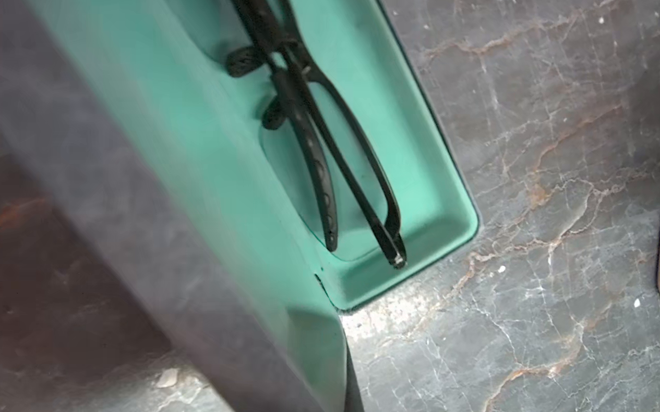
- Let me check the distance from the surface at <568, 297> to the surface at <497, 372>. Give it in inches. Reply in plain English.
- From the surface at <568, 297> to the surface at <497, 372> it is 2.2 in.
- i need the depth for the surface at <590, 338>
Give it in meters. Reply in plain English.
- The range from the camera to the surface at <590, 338> is 0.194 m.
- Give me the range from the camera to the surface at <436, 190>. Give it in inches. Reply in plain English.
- The distance between the lens and the surface at <436, 190> is 5.5 in.
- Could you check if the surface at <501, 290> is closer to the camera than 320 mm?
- yes
